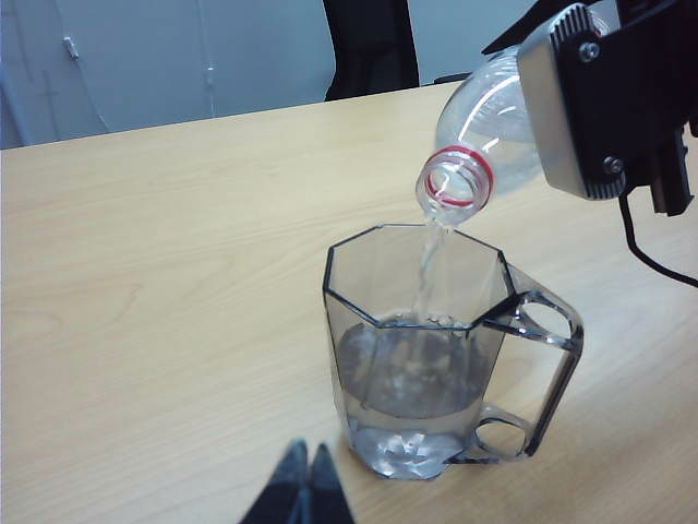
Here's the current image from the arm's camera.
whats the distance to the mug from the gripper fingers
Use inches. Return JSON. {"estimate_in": 4}
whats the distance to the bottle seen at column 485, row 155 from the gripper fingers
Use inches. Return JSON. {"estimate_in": 7}
